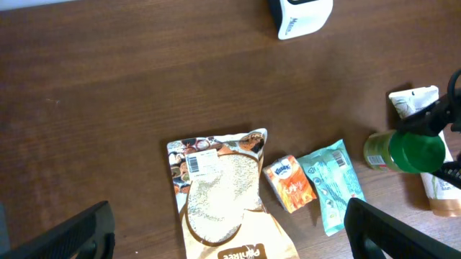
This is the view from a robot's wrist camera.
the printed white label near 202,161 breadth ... 4.7 cm
